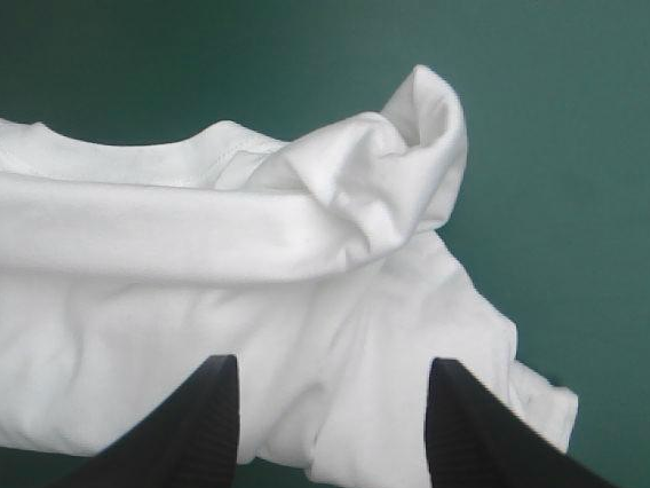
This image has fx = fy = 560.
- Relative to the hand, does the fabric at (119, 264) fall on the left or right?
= left
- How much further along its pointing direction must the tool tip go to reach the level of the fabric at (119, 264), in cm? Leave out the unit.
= 9
